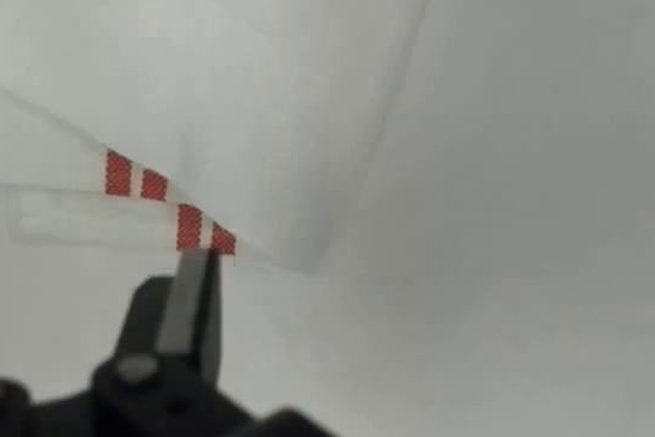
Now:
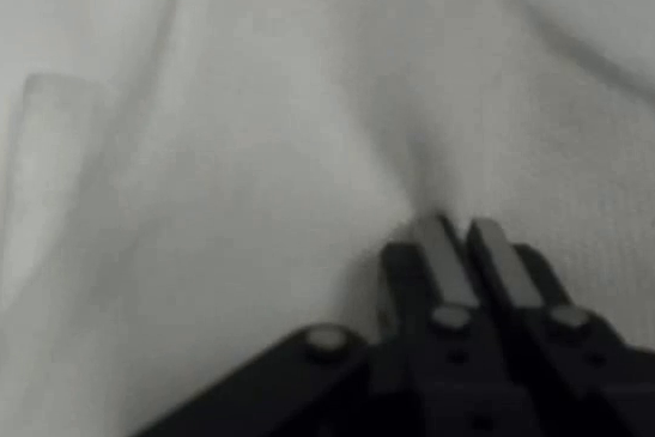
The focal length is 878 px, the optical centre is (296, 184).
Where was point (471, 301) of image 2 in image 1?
on the gripper
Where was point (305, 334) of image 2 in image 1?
on the gripper
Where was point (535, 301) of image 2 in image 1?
on the gripper
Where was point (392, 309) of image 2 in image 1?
on the gripper
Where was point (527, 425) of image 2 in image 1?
on the gripper
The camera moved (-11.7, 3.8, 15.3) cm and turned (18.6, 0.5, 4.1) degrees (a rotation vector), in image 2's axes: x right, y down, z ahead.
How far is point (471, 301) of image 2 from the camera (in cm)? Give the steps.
In image 1: it moves with the camera, so can't triangulate
Estimated depth: about 13.8 cm
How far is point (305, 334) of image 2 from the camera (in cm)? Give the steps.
In image 1: it moves with the camera, so can't triangulate
Estimated depth: about 12.2 cm
